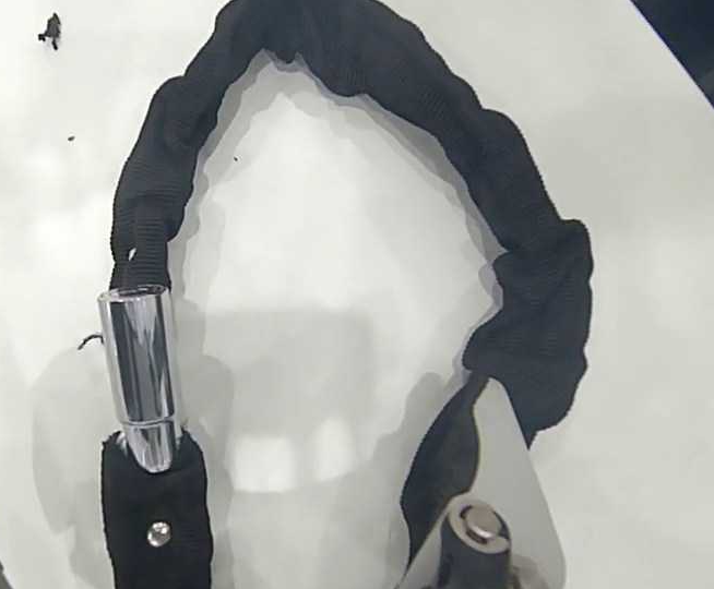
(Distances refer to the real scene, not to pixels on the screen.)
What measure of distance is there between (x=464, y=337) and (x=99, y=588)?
0.451ft

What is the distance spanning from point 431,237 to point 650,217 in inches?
2.66

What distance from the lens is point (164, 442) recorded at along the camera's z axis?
0.128 meters

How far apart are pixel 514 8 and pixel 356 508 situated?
0.584 feet

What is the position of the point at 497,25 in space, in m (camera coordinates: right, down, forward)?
(0.046, -0.092, 0.206)

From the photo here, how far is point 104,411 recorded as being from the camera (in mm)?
152

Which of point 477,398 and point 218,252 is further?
point 218,252

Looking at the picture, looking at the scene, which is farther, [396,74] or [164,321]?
[396,74]

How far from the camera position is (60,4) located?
190 millimetres

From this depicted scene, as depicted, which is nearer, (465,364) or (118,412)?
(118,412)

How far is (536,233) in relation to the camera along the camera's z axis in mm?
161

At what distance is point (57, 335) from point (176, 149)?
0.072 meters

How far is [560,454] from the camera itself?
17.1 cm

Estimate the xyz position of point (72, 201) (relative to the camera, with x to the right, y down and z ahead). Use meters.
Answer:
(-0.098, -0.035, 0.170)

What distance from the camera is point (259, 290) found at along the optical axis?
0.170 metres

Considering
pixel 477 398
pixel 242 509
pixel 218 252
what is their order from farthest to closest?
pixel 218 252 → pixel 242 509 → pixel 477 398

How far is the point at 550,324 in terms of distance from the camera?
155mm

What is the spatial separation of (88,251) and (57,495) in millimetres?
83

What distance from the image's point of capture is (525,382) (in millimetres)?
148

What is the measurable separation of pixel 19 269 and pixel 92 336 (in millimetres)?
38

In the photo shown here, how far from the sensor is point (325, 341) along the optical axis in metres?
0.169

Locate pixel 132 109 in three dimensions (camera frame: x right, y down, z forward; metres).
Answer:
(-0.079, -0.068, 0.182)

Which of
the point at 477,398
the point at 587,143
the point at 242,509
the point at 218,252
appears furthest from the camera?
the point at 587,143
